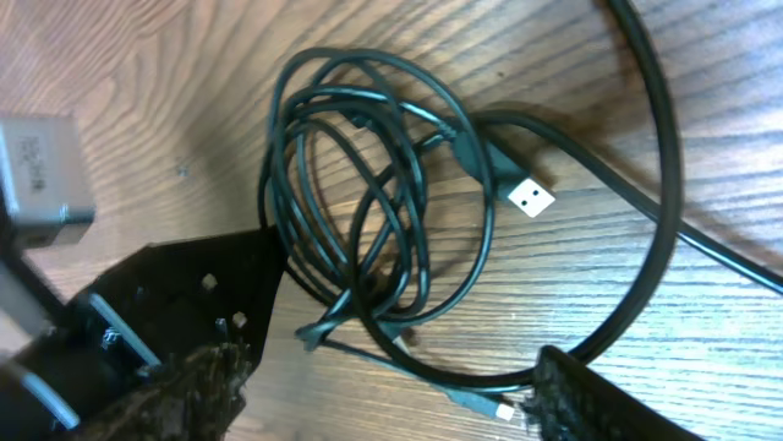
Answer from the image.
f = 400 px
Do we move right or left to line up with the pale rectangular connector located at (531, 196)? That's right.
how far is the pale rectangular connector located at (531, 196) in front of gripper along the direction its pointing About 6.6 centimeters.
